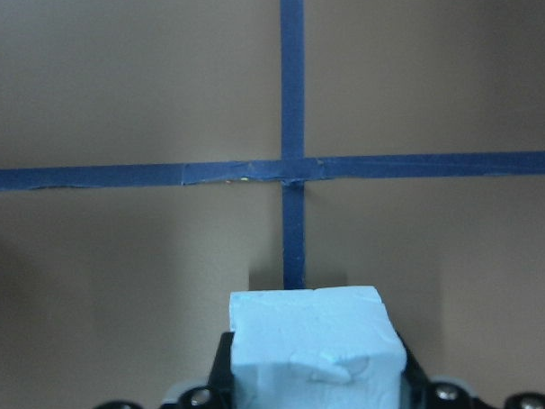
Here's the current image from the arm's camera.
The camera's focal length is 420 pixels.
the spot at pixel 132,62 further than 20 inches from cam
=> nope
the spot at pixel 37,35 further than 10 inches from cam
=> nope
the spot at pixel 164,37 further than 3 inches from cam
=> yep
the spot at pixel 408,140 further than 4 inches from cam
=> yep
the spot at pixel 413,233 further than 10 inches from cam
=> nope
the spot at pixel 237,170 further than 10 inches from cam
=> nope
